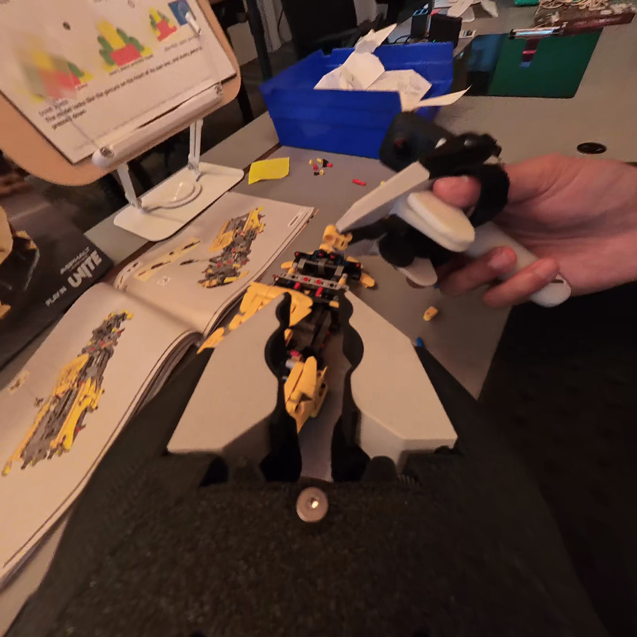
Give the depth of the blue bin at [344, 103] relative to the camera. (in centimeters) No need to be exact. 43 centimetres
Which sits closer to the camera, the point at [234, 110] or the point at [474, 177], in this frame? the point at [474, 177]
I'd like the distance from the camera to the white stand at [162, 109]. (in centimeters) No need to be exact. 37 centimetres
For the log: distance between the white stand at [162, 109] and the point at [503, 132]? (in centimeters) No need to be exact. 54 centimetres
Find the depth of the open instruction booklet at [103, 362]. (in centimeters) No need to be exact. 30 centimetres
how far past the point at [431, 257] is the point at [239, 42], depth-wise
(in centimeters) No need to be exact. 344 centimetres
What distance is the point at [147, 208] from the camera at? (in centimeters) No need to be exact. 50 centimetres
